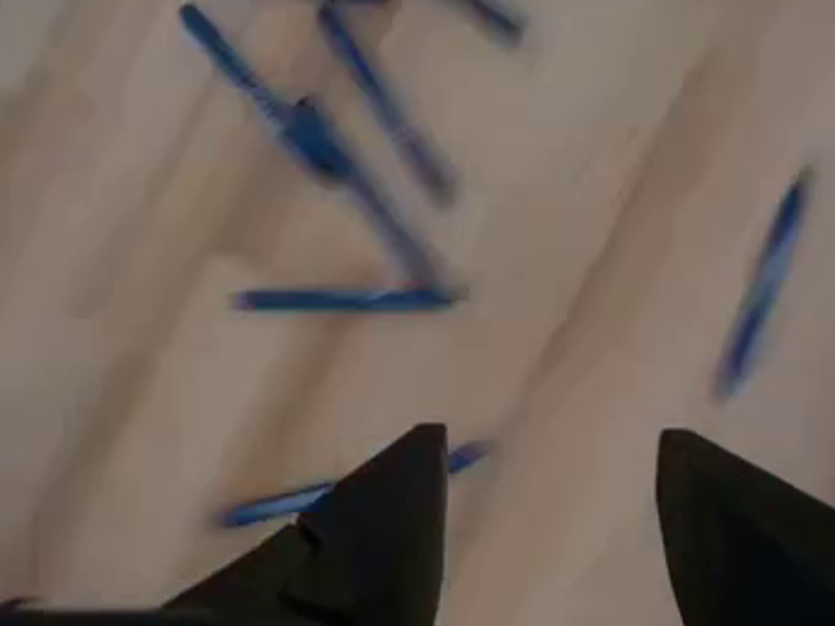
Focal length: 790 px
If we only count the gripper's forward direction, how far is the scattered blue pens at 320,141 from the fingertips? 0.212 metres
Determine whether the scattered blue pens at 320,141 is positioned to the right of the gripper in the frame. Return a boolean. false
